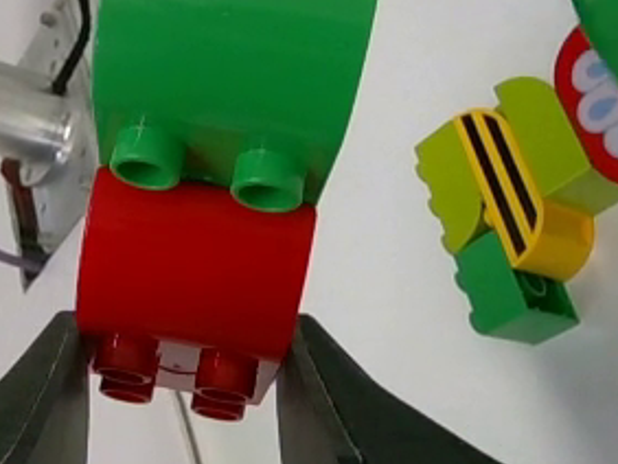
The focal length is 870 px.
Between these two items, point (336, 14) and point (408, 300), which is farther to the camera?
point (408, 300)

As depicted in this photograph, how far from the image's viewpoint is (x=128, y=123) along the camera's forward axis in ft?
0.34

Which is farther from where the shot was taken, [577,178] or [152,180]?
[577,178]

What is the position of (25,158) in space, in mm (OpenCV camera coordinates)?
(-207, -53, 608)

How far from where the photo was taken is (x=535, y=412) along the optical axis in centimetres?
31.4

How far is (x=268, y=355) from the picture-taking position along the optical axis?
122 millimetres

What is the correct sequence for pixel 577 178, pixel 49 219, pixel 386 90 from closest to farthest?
1. pixel 577 178
2. pixel 386 90
3. pixel 49 219

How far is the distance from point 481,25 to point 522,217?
10.5cm

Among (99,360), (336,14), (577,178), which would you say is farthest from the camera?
(577,178)

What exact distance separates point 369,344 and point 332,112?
28.2cm

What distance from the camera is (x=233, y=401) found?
0.425 feet

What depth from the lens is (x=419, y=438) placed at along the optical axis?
9.3 centimetres

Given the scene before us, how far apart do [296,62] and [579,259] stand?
23.0 centimetres

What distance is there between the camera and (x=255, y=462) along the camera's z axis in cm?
41.2

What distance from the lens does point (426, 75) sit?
380 mm

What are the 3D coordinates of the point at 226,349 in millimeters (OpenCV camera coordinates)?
(-12, 16, 121)

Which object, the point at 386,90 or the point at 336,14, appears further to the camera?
the point at 386,90

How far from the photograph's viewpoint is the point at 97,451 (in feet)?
1.65

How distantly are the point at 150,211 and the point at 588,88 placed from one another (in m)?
0.21

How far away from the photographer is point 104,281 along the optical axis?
0.12 m

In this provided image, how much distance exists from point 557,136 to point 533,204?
0.02 meters

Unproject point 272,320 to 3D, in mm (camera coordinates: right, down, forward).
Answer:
(-5, 12, 119)

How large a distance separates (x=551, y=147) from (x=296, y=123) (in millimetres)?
209
